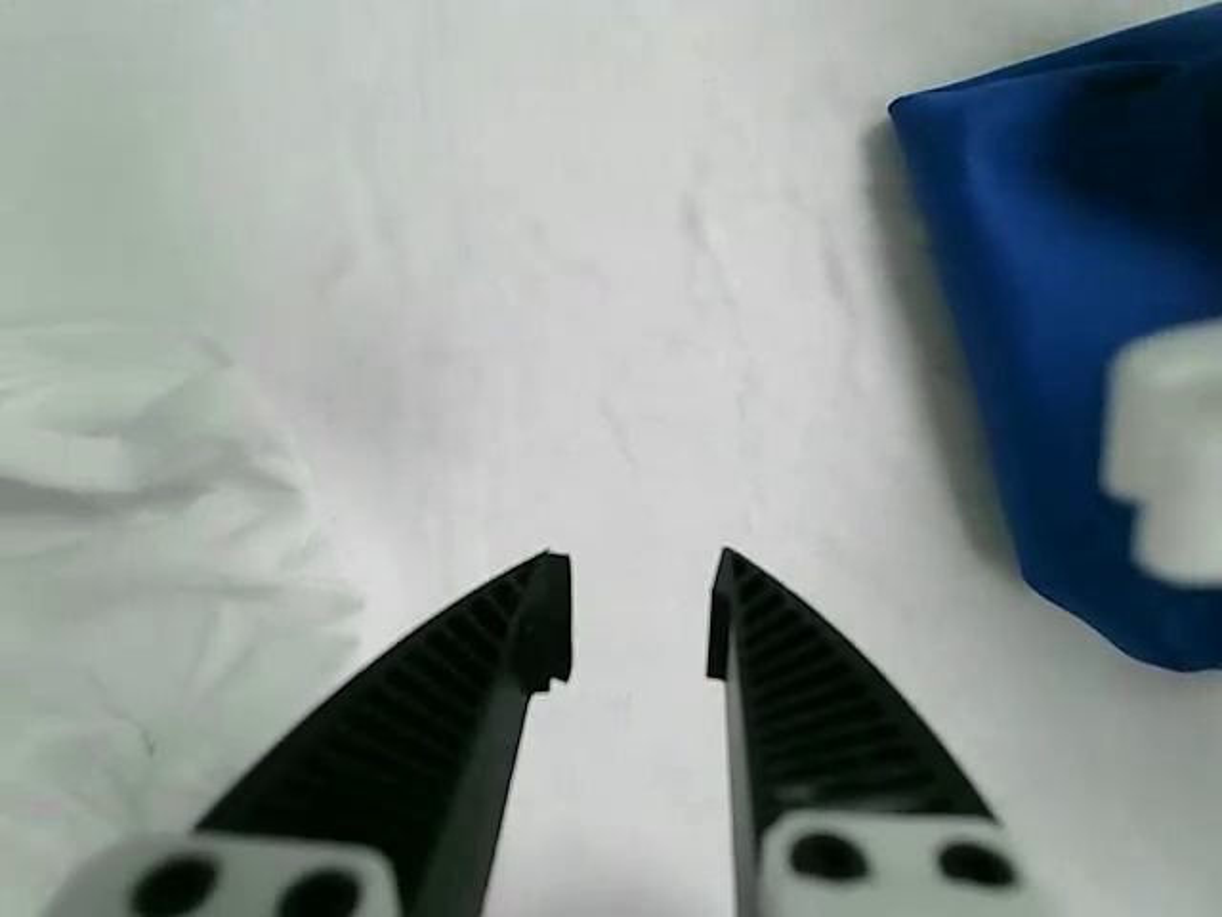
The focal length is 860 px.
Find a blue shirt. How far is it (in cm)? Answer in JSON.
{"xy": [1089, 285], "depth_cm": 20.0}
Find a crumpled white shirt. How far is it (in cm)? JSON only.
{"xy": [136, 554], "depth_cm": 24.9}
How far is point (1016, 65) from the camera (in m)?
0.211
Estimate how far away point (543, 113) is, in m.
0.228
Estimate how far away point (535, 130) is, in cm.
22.9
